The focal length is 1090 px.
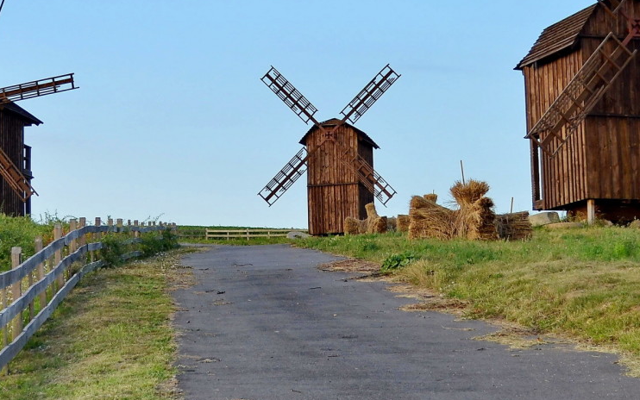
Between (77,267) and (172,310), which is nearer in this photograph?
(172,310)

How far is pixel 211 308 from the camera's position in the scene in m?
17.5

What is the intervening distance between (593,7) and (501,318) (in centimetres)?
2368

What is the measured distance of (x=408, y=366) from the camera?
11.4 metres

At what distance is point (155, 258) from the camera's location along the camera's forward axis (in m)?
30.1

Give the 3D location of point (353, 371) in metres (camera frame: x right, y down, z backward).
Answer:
(0.33, 1.73, -11.11)

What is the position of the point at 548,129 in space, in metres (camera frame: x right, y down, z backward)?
(7.79, -2.41, -37.44)

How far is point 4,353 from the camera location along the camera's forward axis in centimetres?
1193

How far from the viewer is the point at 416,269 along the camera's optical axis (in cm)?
2105

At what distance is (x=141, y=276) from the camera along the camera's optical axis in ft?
76.5

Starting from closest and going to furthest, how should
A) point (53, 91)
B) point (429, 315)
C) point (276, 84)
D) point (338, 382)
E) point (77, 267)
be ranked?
point (338, 382) → point (429, 315) → point (77, 267) → point (53, 91) → point (276, 84)

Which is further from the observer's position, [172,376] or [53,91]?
[53,91]

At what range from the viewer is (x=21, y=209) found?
4509cm

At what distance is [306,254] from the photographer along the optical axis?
106ft

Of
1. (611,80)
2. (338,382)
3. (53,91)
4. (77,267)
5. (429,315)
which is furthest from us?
(53,91)

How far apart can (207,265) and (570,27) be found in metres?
17.3

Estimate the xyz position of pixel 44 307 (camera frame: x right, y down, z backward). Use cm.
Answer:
(-405, 158, -1603)

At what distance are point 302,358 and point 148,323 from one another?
12.6 feet

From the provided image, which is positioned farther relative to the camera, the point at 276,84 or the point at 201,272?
the point at 276,84

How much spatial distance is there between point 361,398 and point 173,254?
23580mm

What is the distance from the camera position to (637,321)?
13606 millimetres

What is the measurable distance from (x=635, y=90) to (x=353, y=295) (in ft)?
69.6

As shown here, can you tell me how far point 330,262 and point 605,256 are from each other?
9214 millimetres
